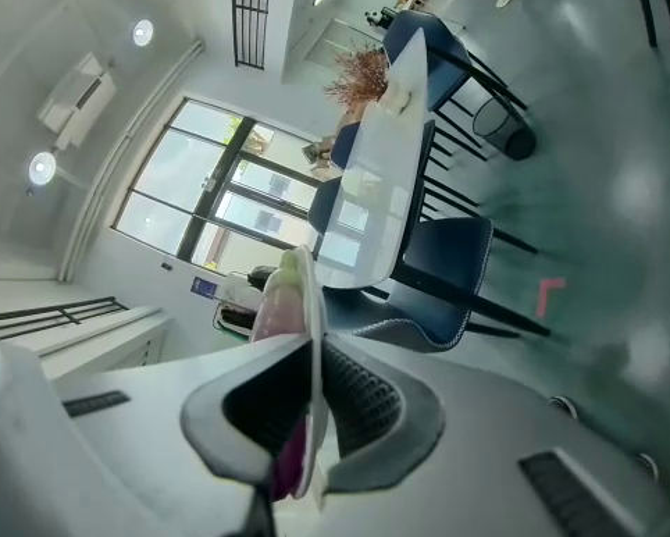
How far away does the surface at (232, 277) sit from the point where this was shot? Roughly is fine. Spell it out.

Three hundred fifty-five centimetres.

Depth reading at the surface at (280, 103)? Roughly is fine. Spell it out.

Three hundred ninety-three centimetres.

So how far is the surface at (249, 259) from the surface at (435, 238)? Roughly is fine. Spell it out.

Four hundred five centimetres.

